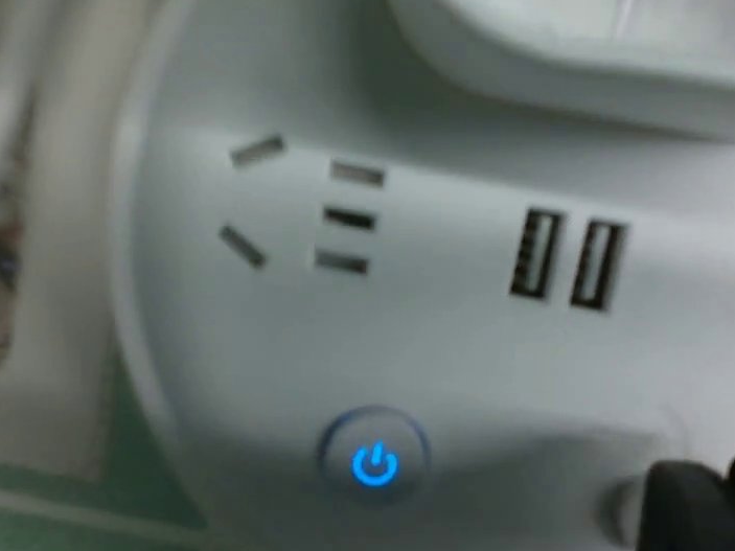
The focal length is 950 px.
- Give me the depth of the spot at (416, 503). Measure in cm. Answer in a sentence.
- The spot at (416, 503) appears at a camera distance of 14.2 centimetres.
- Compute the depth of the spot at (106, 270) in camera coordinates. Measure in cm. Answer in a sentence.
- The spot at (106, 270) appears at a camera distance of 16.3 centimetres.
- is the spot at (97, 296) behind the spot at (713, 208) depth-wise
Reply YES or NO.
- YES
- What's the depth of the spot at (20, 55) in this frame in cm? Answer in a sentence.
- The picture puts the spot at (20, 55) at a depth of 13.8 centimetres.
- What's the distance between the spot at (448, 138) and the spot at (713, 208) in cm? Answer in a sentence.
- The estimated distance from the spot at (713, 208) to the spot at (448, 138) is 3.8 centimetres.
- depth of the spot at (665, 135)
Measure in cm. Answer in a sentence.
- From the lens, the spot at (665, 135) is about 13.1 centimetres away.
